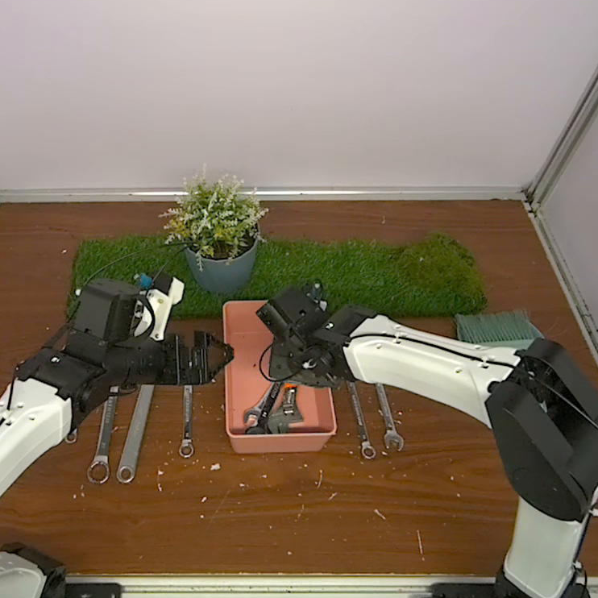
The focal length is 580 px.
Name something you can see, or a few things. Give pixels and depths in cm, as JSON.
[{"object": "large silver combination wrench", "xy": [126, 471], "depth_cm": 86.5}, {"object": "potted plant in grey pot", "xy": [217, 218], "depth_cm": 94.9}]
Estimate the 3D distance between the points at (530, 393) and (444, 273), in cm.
57.9
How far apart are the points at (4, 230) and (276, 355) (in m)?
0.67
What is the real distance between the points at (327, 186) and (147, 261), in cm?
44.4
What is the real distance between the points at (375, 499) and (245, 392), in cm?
24.6
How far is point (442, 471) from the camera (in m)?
0.87
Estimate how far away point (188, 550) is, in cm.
80.9
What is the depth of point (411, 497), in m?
0.84
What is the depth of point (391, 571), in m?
0.79
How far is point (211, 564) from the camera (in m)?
0.80
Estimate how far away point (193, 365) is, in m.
0.72
